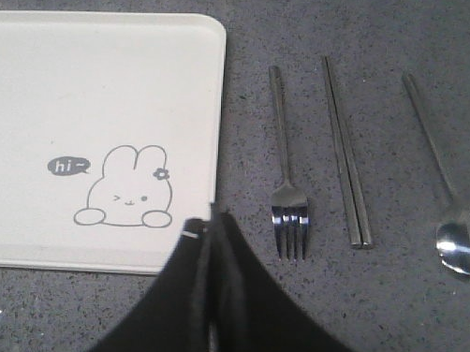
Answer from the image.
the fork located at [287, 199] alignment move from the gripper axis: 2.1 inches right, 3.5 inches down
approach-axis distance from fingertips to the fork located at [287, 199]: 7.1 inches
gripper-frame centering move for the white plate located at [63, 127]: 4.6 inches left, 2.4 inches down
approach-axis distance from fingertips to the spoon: 5.9 inches
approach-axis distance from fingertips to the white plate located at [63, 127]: 9.9 inches
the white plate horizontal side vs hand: Left
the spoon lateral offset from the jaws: 6.3 inches right
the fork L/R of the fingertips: Right
